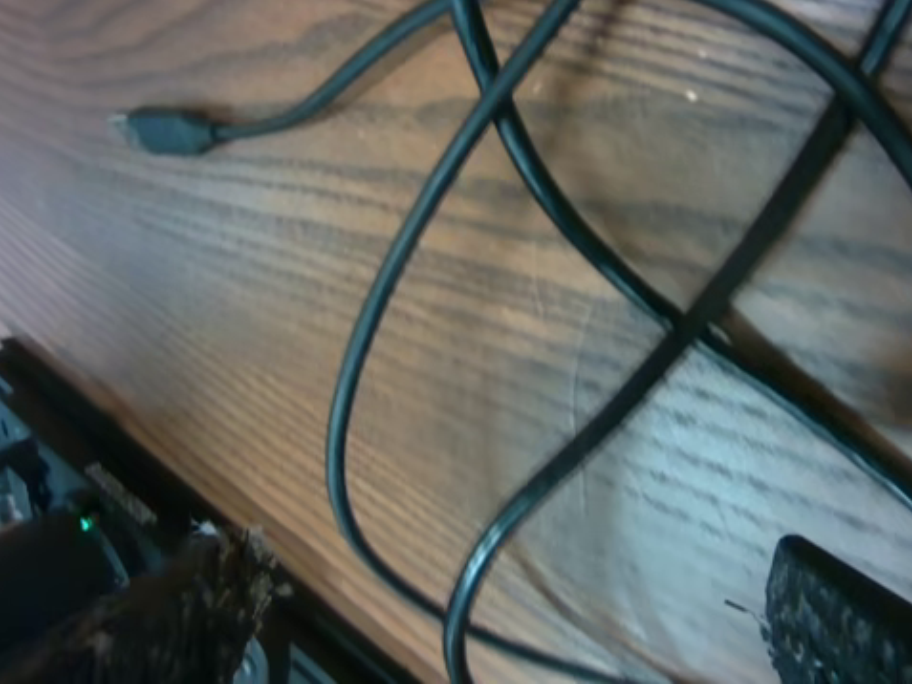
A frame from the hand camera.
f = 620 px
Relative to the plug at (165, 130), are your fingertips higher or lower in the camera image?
lower
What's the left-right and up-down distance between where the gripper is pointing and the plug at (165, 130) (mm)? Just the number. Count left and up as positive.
[112, 50]
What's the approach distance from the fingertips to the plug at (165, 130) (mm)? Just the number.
128
